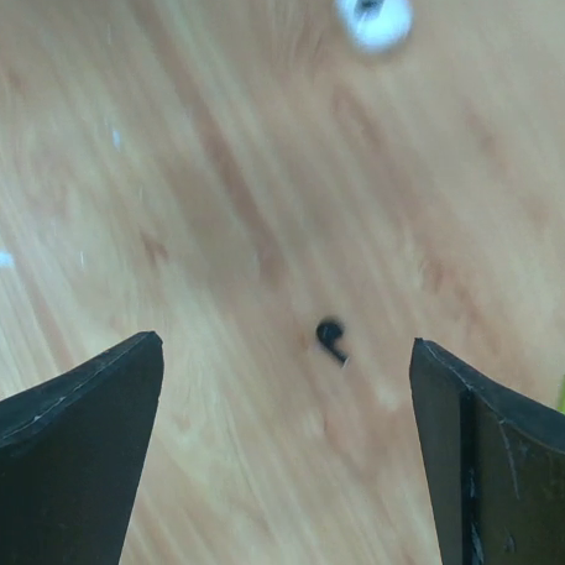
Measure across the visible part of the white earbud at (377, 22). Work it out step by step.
True size ≈ 4.5 cm
Endpoints: (343, 22), (411, 22)
Apparent size = 411 - 343 = 68 px
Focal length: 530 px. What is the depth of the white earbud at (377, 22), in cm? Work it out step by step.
Depth = focal length · true size / apparent size = 530 · 4.5 / 68 = 35.1 cm
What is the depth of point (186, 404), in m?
0.328
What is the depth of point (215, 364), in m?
0.333
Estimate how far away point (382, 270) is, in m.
0.356
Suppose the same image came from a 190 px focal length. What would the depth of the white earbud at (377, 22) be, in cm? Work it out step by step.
Depth = focal length · true size / apparent size = 190 · 4.5 / 68 = 12.6 cm
